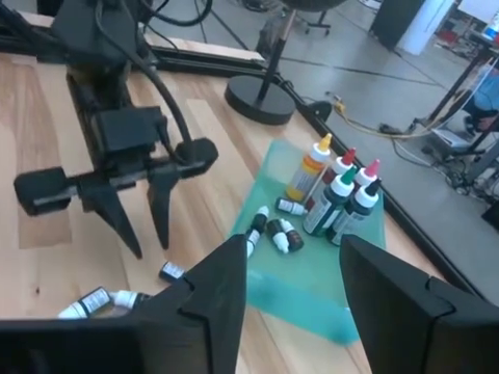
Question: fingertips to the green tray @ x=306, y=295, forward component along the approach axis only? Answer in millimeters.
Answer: 175

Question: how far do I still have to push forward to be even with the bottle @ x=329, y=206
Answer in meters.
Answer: 0.32

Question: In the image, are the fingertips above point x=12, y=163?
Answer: nope

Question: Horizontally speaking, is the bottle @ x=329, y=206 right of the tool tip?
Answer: yep

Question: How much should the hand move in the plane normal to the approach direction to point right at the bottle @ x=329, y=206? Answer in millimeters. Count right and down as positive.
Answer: (78, 123)

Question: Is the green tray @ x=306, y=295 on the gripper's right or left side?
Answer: right

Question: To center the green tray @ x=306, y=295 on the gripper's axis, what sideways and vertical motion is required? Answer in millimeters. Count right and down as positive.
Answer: (33, 156)

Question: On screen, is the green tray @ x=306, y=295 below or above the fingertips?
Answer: below

